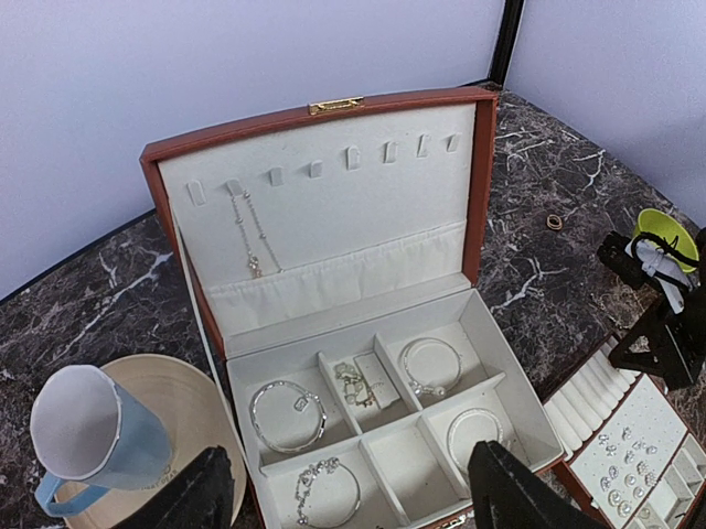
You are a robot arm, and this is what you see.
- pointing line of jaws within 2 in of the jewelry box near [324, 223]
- Yes
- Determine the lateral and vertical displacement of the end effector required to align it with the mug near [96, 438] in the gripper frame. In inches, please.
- 8.2 in to the left; 5.6 in down
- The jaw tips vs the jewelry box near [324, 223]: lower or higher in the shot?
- Lower
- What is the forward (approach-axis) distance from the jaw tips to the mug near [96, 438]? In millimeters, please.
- Approximately 103 mm
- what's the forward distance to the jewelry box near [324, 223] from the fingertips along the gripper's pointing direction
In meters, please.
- Approximately 0.193 m
